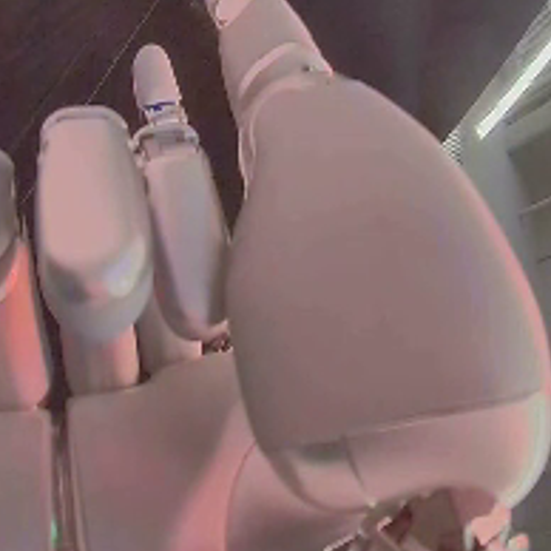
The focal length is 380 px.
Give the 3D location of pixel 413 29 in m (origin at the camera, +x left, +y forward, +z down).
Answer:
(-0.451, 1.055, -0.600)

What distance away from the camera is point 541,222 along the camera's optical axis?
7.993ft

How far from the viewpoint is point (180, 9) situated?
0.792 metres

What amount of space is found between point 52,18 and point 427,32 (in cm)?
108.3

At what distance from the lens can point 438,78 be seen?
46.33 inches

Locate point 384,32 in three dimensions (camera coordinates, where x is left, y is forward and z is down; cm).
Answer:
(-35.4, 106.0, -59.1)

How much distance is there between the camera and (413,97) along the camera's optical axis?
122.4 centimetres

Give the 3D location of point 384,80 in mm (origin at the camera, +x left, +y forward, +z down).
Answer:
(-370, 1162, -500)

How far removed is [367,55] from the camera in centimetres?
111.2

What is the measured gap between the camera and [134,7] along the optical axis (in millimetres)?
728

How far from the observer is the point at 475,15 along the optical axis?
40.13 inches

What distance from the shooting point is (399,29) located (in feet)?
3.457

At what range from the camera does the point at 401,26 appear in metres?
1.049
